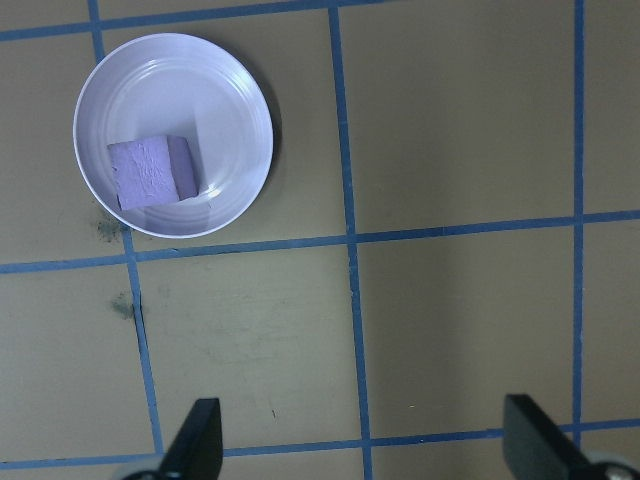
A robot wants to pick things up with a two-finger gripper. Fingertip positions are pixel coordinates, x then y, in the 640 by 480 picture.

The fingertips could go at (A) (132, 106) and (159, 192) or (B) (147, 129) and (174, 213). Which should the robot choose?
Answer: B

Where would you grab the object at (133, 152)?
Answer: [[127, 134], [183, 209]]

